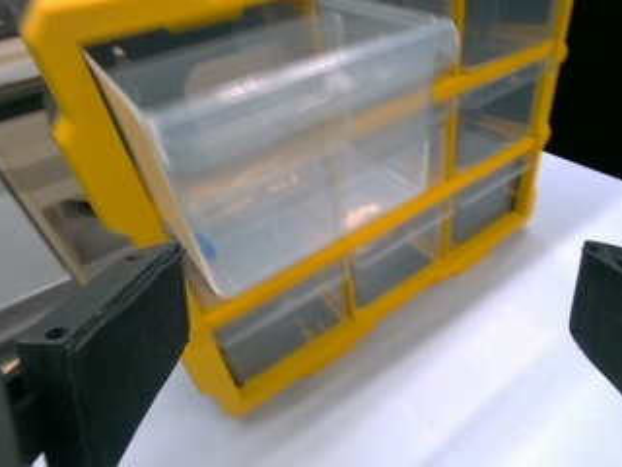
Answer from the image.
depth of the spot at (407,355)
38.1 cm.
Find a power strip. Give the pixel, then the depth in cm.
I don't see any power strip in this image.
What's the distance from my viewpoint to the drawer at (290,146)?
15.5 cm.
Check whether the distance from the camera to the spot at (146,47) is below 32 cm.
Yep.
